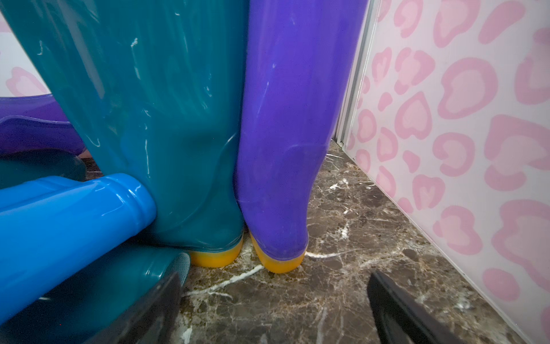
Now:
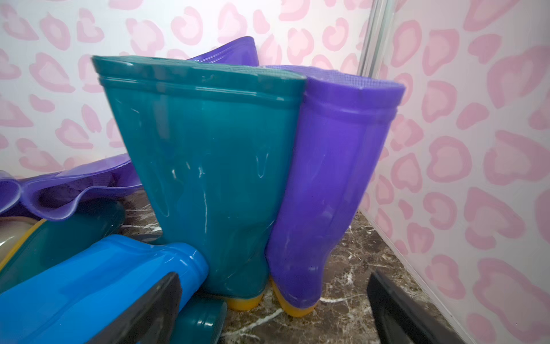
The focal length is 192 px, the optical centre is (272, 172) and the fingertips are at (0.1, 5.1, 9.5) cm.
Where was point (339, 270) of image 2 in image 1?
[332, 225]
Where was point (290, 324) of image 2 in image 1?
[271, 281]
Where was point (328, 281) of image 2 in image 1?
[319, 236]
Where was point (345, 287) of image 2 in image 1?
[339, 241]
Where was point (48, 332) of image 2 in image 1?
out of view
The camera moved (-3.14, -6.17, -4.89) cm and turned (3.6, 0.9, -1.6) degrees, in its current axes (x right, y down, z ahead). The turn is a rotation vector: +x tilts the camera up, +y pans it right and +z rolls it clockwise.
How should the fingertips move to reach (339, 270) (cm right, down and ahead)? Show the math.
Same point in image 1: (332, 225)
Lens distortion: small, but non-square pixels can throw off triangulation
Depth by eye ≈ 31.7 cm
Right of the camera ≈ 11.0 cm
Down from the camera ≈ 15.0 cm
Offset = (right, down, depth) − fingertips = (11.0, 15.0, 31.7) − (0.1, 5.1, 9.5) = (10.9, 9.9, 22.2) cm
Between the fingers? no
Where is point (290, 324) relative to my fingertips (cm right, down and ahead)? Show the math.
Same point in image 1: (271, 281)
Lens distortion: small, but non-square pixels can throw off triangulation
Depth by eye ≈ 25.3 cm
Right of the camera ≈ 2.4 cm
Down from the camera ≈ 18.6 cm
Offset = (right, down, depth) − fingertips = (2.4, 18.6, 25.3) − (0.1, 5.1, 9.5) = (2.3, 13.5, 15.8) cm
Between the fingers? no
